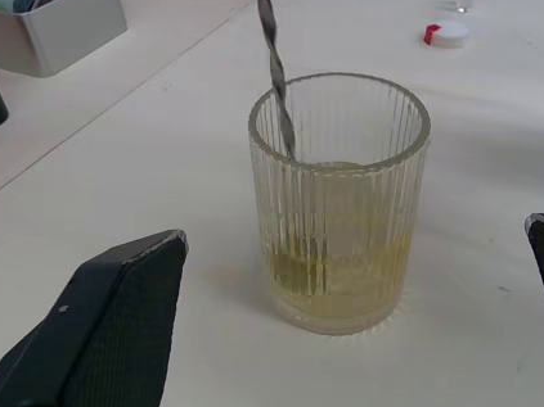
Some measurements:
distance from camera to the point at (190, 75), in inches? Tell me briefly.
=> Somewhere near 16 in.
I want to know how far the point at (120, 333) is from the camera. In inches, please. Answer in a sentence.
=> I'd estimate 3 in.
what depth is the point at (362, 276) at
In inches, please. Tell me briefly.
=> About 8 in from the camera.
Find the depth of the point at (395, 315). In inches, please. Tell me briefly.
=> Somewhere near 9 in.
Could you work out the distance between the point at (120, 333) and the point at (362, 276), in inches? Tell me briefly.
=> Estimated: 6 in.
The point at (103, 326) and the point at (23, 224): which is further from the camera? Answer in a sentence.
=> I think the point at (23, 224).
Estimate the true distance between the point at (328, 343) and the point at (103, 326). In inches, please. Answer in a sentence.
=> I get 7 in.
